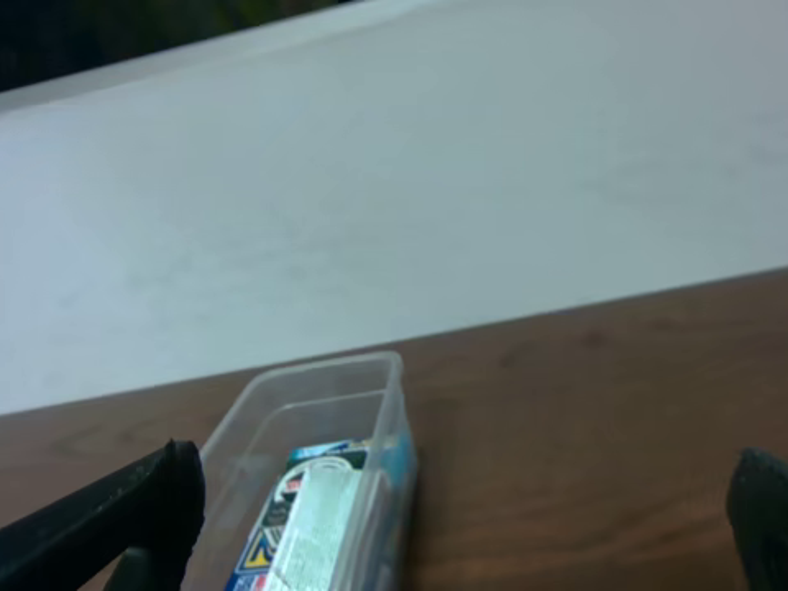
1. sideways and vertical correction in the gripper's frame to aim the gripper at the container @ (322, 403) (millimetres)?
left 121 mm, down 197 mm
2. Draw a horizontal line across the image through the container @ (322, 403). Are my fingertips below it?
yes
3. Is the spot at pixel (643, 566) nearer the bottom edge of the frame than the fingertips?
yes
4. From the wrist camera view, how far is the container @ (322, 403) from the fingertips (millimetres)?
about 374 mm
